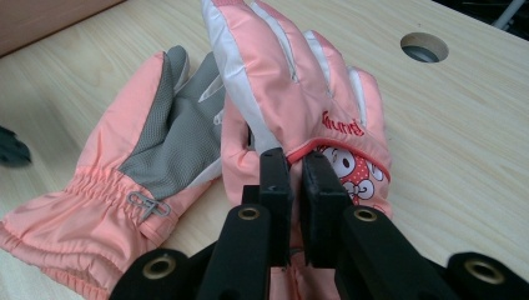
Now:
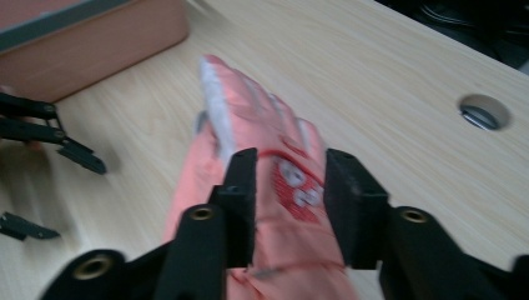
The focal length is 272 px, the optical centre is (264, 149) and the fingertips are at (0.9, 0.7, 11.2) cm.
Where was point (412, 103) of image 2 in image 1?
[359, 44]
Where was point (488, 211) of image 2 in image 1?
[424, 131]
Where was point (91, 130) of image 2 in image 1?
[34, 86]
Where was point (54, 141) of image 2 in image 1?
out of view
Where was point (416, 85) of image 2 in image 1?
[362, 28]
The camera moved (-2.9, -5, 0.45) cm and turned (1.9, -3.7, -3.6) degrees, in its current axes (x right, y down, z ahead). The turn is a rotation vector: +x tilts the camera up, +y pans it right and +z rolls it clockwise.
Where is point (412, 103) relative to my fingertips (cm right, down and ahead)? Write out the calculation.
Same point in image 1: (359, 44)
Lens distortion: small
Corrected for the turn = (359, 44) rotated by (-1.9, 3.7, 3.6) degrees = (384, 58)
Disparity in y = 58 - 103 = -45 px
Pixels from centre = 58 - 149 = -91 px
Depth = (focal length × move down - pixels from centre × move ahead) / disparity = (272 × (-5) - (-91) × 0.45) / (-45) = (-1360 - (-40.95)) / (-45) = -1319.05 / (-45) = 29.3 cm
Right of the camera ≈ 16.1 cm
Down from the camera ≈ -5.1 cm
Offset = (right, down, depth) - fingertips = (16.1, -5.1, 29.3) - (0.9, 0.7, 11.2) = (15.2, -5.8, 18.1) cm
If I closed now, would that point be between the fingertips? no
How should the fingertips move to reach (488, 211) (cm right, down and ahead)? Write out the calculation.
Same point in image 1: (424, 131)
Lens distortion: small
Corrected for the turn = (424, 131) rotated by (-1.9, 3.7, 3.6) degrees = (449, 151)
Disparity in y = 151 - 211 = -60 px
Pixels from centre = 151 - 149 = 2 px
Depth = (focal length × move down - pixels from centre × move ahead) / disparity = (272 × (-5) - 2 × 0.45) / (-60) = (-1360 - 0.9) / (-60) = -1360.9 / (-60) = 22.7 cm
Right of the camera ≈ 18.9 cm
Down from the camera ≈ 5.2 cm
Offset = (right, down, depth) - fingertips = (18.9, 5.2, 22.7) - (0.9, 0.7, 11.2) = (18.0, 4.5, 11.5) cm
If I closed now, would that point be between the fingertips? no
